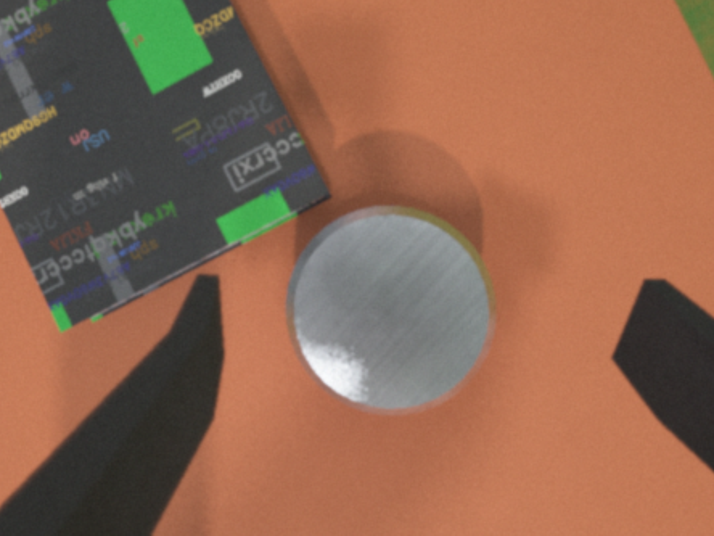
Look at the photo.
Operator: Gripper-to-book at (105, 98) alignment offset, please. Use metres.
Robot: 0.110 m to the left / 0.008 m up.
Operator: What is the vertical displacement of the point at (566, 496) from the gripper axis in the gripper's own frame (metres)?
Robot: 0.149 m down.
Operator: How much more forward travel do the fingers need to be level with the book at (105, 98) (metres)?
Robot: 0.140 m.
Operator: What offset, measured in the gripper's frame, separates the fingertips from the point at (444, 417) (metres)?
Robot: 0.040 m to the right / 0.123 m down / 0.079 m forward.
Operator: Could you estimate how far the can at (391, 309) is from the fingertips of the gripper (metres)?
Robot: 0.099 m.
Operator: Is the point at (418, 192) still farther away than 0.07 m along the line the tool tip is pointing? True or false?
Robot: True.
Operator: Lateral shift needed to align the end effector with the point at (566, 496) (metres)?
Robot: 0.093 m to the right.
